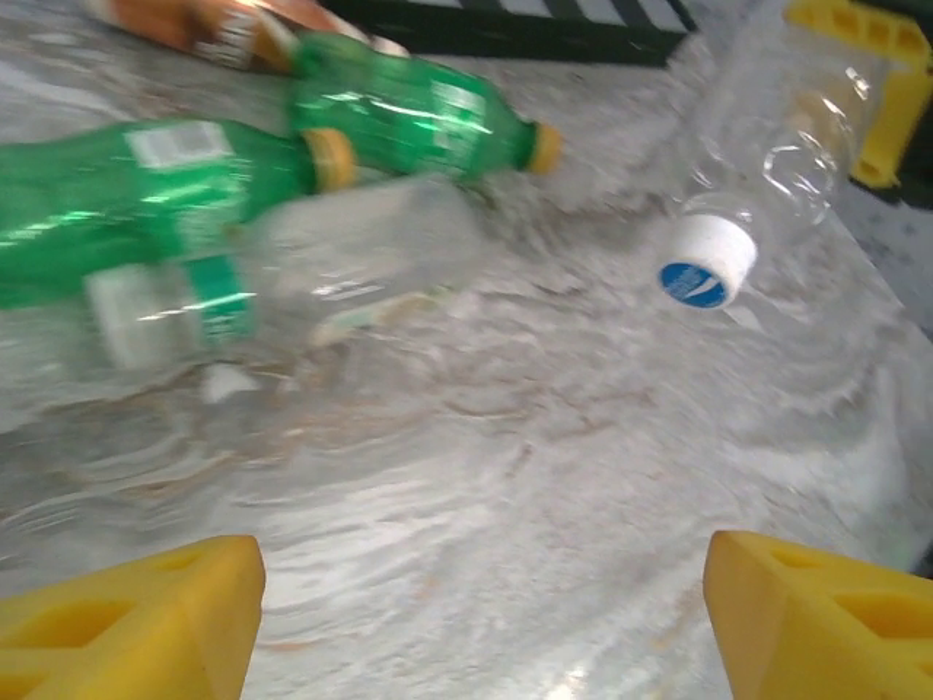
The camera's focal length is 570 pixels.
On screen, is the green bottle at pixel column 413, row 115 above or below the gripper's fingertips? above
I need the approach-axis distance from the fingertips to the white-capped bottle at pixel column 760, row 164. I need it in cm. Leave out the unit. 14.0
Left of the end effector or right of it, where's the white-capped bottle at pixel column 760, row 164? right
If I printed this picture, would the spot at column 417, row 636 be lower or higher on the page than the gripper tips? lower
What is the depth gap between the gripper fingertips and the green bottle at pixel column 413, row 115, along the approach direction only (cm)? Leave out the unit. 25.5
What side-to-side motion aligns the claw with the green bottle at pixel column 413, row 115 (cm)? left by 3.6
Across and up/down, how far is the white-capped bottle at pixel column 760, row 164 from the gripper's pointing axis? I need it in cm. right by 9.8, then up by 4.5
